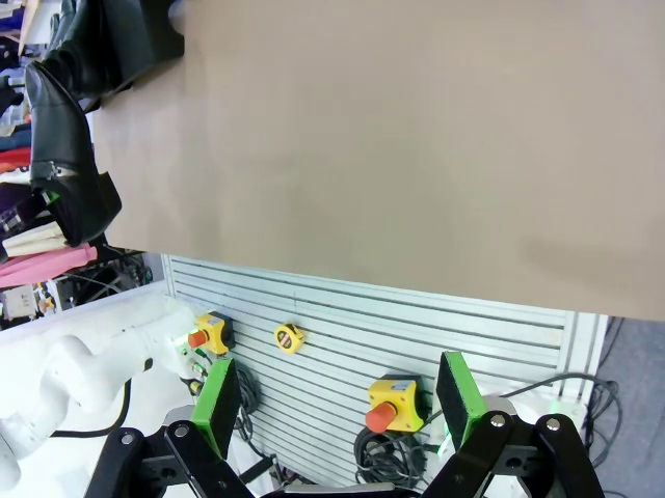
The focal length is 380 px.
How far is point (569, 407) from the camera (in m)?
0.425
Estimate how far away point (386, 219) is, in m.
0.403
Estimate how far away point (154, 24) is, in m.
0.498
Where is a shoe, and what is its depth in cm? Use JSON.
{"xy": [63, 168], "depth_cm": 40.6}
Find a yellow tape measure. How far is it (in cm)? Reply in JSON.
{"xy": [289, 337], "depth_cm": 72.6}
